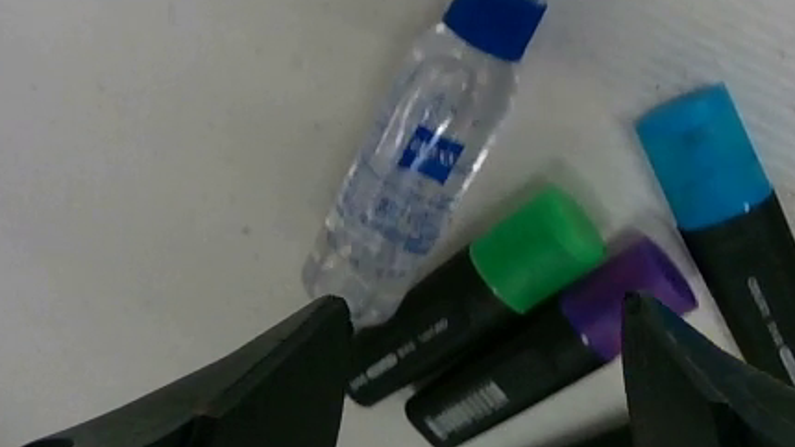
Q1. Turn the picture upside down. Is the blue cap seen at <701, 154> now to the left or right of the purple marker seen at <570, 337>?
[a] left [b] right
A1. a

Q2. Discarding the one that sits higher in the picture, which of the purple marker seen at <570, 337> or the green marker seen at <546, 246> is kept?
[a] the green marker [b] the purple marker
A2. b

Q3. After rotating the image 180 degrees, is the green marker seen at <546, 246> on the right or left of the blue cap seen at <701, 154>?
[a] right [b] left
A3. a

